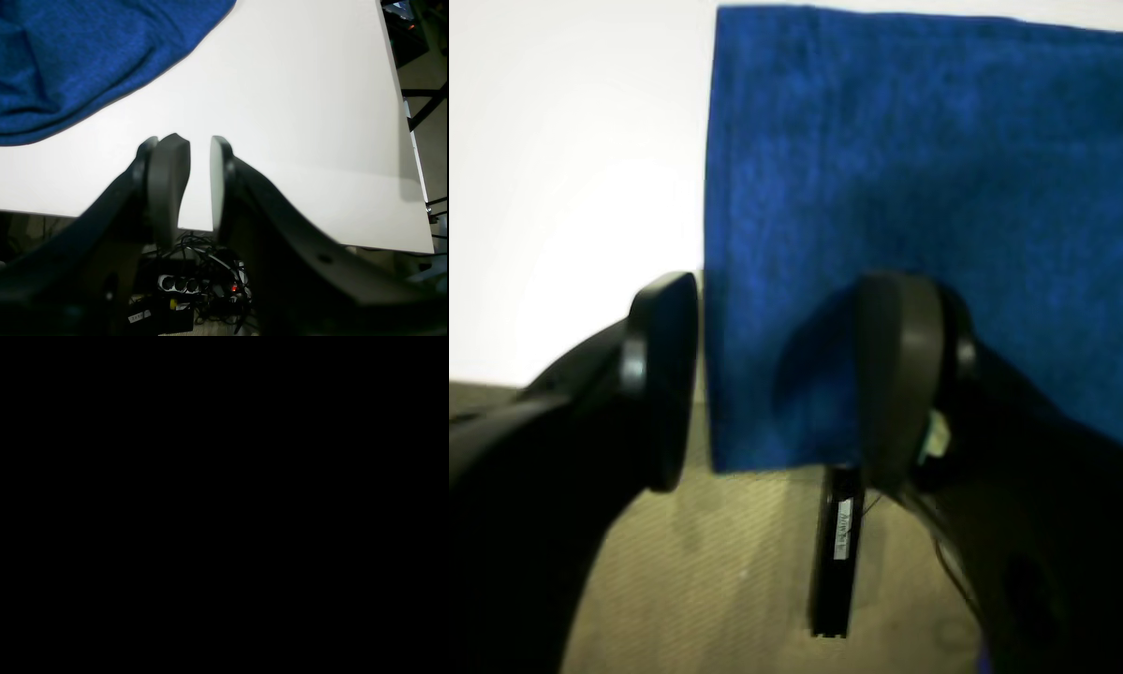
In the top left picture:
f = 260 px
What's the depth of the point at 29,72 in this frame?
0.17 m.
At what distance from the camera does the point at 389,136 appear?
0.37 m.
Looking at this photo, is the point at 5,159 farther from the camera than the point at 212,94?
No.
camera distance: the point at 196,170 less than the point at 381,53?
Yes.
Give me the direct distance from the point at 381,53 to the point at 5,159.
0.52 m.
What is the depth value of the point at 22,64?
0.17 m.
